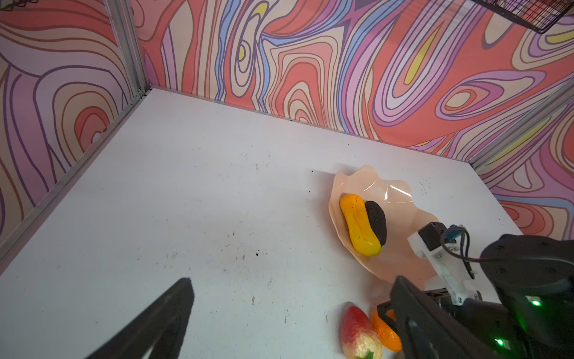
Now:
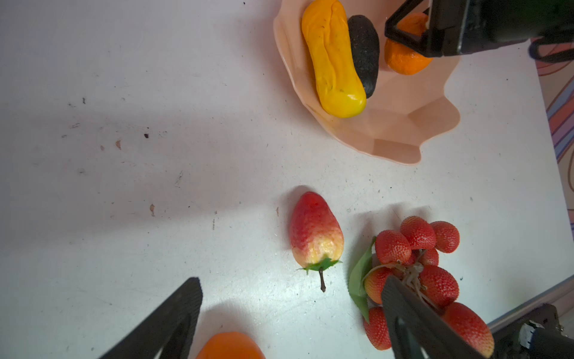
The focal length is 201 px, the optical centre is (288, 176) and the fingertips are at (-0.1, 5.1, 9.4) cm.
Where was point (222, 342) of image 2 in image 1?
out of view
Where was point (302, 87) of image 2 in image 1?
[343, 236]
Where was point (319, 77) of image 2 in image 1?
[351, 231]
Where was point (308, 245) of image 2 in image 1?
[356, 340]
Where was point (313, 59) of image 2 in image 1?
[347, 221]
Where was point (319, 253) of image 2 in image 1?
[364, 348]
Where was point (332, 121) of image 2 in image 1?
[361, 257]
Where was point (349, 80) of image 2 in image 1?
[368, 234]
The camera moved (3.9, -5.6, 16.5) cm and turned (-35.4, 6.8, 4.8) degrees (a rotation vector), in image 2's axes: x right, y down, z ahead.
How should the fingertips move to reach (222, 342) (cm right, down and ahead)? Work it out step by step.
Match in image 1: out of view, so can't triangulate
Depth by eye ≈ 17.1 cm
Right of the camera ≈ -5.6 cm
Down from the camera ≈ 13.3 cm
From the fingertips = (right, down, depth) - fingertips = (-5.6, 13.3, 17.1) - (-0.1, 5.1, 9.4) = (-5.5, 8.2, 7.7) cm
Between the fingers? no
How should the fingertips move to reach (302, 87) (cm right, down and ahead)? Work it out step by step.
Match in image 1: (343, 236)
Lens distortion: small, but non-square pixels can throw off triangulation
Depth by eye ≈ 21.0 cm
Right of the camera ≈ 1.5 cm
Down from the camera ≈ -8.7 cm
From the fingertips = (right, down, depth) - fingertips = (1.5, -8.7, 21.0) - (-0.1, 5.1, 9.4) = (1.6, -13.8, 11.6) cm
Between the fingers? no
